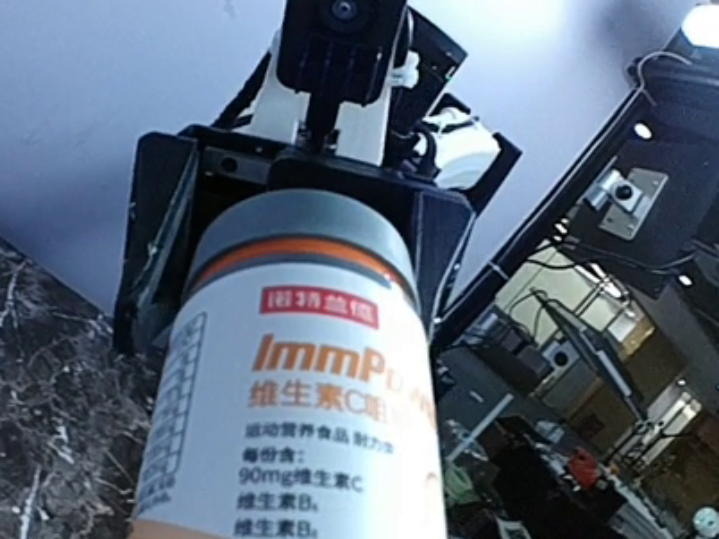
What's the distance between point [397, 443] and point [687, 351]? Give it in mm. -> 5747
How much is the distance from point [710, 9] to point [27, 487]? Give it in mm. -> 908
What's the camera's distance to point [710, 9]? Give it in mm. -> 661
Which would the camera see as farther away: point [397, 443] or point [322, 185]? -> point [322, 185]
Tell me how far into the scene point [27, 487] sits, measured from the camera. Give it in mm. -> 404
What's the camera's distance to point [376, 513]? Give it in mm. -> 77
need distance point [691, 110] to point [376, 513]
Give it in mm. -> 850
